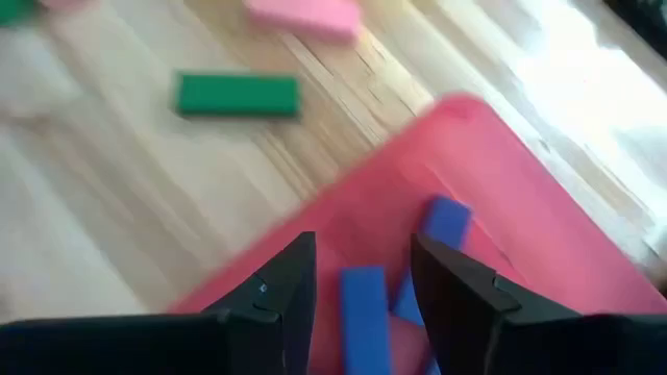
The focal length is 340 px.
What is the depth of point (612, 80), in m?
0.27
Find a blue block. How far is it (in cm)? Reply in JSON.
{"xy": [365, 303], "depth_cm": 18.1}
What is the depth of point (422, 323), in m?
0.19
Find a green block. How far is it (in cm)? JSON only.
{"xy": [230, 95], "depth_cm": 20.1}
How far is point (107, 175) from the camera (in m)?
0.20
